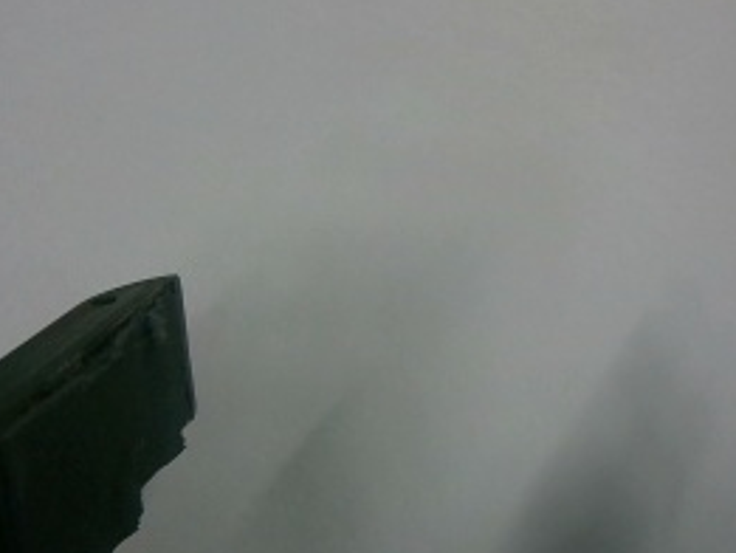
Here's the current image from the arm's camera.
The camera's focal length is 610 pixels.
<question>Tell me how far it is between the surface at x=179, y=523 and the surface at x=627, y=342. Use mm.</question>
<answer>That's roughly 98 millimetres.</answer>
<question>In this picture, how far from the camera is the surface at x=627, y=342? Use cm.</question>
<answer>Approximately 13 centimetres.</answer>
